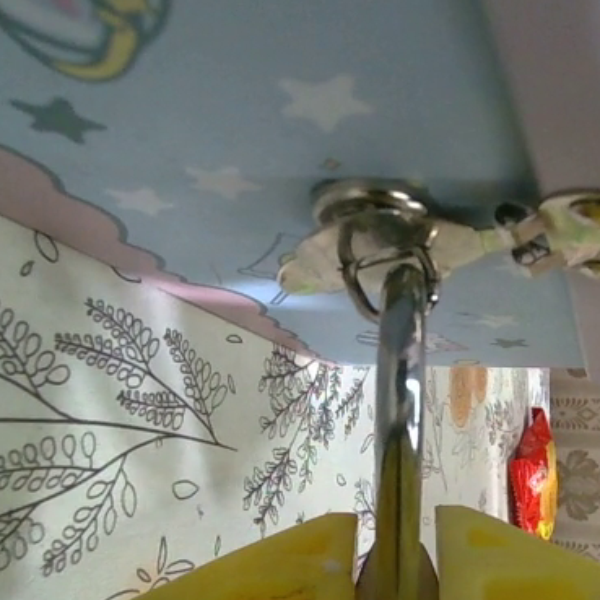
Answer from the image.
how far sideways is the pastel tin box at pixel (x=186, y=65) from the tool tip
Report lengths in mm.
left 15 mm
